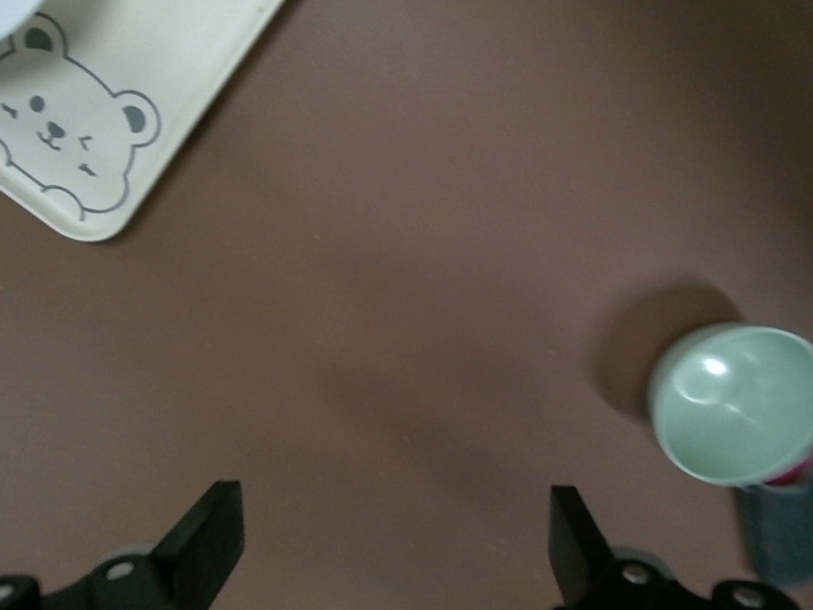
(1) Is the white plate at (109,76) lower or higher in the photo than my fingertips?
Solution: Higher.
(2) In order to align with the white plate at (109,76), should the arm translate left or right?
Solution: Left.
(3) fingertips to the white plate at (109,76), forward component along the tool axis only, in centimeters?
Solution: 19.5 cm.
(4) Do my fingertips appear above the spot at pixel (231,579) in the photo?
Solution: Yes.
